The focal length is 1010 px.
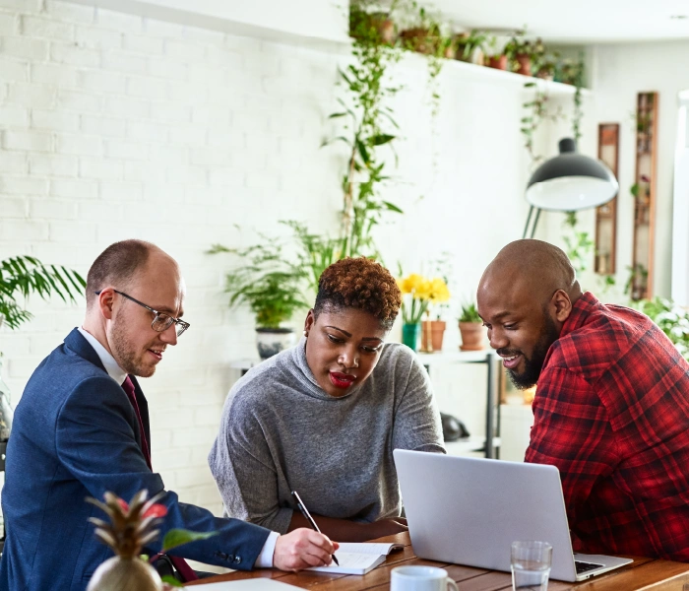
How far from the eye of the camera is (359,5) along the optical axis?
509cm

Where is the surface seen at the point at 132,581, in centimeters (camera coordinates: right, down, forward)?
(-26, 35, 125)

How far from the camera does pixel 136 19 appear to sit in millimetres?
4250

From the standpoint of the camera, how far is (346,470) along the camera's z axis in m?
2.59

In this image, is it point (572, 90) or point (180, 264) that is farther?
point (572, 90)

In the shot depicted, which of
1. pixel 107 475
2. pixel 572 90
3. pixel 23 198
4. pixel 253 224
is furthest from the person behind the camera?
pixel 572 90

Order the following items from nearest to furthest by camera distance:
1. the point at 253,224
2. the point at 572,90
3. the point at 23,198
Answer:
the point at 23,198, the point at 253,224, the point at 572,90

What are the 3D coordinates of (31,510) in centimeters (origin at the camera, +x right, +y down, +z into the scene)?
(-62, 42, 200)

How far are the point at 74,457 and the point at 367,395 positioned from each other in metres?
0.92

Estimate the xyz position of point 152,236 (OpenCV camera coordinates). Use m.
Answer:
(-0.83, -0.25, 4.35)

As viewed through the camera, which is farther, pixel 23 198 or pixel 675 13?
pixel 675 13

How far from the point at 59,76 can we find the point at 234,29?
880mm

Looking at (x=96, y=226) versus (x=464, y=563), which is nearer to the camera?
(x=464, y=563)

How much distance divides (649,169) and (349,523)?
4.23 metres

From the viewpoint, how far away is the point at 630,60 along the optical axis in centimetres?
617

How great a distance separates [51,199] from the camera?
4012 millimetres

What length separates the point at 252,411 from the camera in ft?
8.24

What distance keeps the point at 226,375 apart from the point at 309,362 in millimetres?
2138

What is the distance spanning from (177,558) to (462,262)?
3900 mm

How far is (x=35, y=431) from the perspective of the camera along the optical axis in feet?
6.55

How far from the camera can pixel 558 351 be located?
85.8 inches

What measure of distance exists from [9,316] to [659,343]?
2052 millimetres

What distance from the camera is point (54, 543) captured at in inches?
78.0
